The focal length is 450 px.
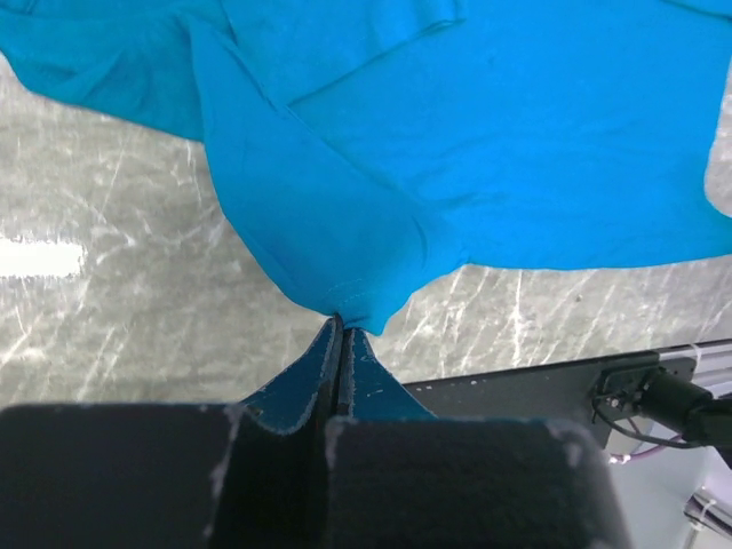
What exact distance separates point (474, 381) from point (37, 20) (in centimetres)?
40.6

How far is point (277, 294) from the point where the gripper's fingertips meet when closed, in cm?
17.4

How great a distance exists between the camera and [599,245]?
0.448 m

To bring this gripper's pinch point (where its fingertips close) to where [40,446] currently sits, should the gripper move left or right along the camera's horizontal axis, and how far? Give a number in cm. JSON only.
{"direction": "left", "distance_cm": 1.7}

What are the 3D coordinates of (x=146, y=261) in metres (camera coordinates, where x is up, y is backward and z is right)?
(0.010, -0.270, -0.132)

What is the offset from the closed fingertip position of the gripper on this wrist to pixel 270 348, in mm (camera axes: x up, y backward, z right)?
(-33, -174, -62)

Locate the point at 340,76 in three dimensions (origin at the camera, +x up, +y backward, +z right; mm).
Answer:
(129, -287, -16)

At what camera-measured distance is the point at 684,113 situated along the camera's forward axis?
46.4cm

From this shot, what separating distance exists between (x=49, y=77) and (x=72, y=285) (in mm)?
111

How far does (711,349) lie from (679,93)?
391 mm

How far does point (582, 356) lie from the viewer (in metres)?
0.500

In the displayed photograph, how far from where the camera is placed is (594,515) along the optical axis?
29 mm

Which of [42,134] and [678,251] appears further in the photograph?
[678,251]

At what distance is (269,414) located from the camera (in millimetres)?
74

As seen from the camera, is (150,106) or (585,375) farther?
(585,375)

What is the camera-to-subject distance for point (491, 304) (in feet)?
1.351

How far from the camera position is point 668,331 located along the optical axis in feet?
1.877

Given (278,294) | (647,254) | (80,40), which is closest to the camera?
(80,40)

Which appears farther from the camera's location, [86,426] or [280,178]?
[280,178]

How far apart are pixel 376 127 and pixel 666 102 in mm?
332

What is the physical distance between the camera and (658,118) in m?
0.446

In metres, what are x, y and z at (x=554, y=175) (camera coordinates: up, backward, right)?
(0.091, -0.398, 0.169)

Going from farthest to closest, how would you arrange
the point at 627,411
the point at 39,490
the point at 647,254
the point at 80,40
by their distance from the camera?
1. the point at 627,411
2. the point at 647,254
3. the point at 80,40
4. the point at 39,490

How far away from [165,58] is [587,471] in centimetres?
27.7

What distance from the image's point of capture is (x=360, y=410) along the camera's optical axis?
0.078 m

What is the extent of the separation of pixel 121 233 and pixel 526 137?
31.3 centimetres

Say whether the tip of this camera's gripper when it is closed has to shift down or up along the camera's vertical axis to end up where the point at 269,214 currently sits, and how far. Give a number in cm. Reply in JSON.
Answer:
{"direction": "up", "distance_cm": 5.7}
